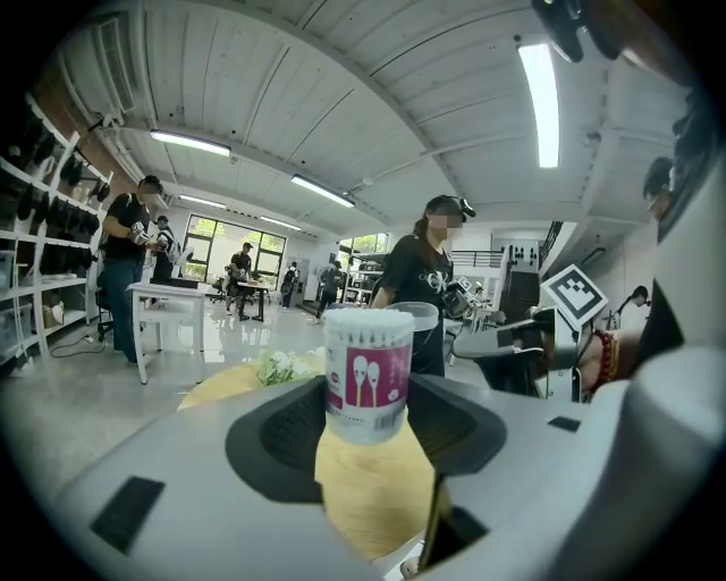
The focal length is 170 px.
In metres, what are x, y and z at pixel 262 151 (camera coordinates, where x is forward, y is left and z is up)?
(1.988, 1.590, 2.191)

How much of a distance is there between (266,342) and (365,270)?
253.2 centimetres

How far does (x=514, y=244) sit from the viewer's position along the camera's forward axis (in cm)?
651.3

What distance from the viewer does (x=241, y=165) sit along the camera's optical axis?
225.6 centimetres

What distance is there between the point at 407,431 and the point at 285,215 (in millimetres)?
4991

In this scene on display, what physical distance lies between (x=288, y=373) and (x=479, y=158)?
9.037 feet

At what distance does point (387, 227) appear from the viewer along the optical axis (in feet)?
13.670

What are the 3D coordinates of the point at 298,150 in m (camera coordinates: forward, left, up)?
(2.008, 0.966, 2.086)

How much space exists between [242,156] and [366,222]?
330.0 centimetres

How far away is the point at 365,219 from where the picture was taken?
4318 mm

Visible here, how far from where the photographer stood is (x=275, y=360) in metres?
0.391

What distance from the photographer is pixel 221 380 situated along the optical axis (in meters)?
0.330

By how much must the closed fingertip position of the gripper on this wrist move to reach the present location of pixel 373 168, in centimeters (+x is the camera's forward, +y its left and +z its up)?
(219.6, -13.6, 195.6)

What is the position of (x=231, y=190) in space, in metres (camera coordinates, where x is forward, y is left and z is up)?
(3.101, 3.141, 2.411)

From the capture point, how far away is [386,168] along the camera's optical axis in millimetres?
2255

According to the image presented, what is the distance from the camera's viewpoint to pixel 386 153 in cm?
194.3

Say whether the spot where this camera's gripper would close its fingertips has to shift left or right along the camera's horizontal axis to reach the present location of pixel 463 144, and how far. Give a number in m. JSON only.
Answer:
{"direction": "right", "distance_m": 1.042}

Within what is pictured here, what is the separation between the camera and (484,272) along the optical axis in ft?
21.467

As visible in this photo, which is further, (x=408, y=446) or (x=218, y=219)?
(x=218, y=219)

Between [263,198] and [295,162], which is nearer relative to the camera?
[295,162]

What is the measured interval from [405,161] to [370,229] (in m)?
2.559

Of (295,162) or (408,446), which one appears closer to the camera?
(408,446)

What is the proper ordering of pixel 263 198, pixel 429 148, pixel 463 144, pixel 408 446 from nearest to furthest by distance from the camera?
pixel 408 446 < pixel 463 144 < pixel 429 148 < pixel 263 198

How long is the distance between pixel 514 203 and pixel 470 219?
0.826 meters

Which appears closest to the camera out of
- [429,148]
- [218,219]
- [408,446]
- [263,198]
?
[408,446]

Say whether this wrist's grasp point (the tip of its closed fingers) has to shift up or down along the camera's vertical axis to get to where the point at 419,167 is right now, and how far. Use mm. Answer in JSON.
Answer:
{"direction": "up", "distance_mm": 1843}

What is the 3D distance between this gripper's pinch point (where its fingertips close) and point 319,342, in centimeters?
299.6
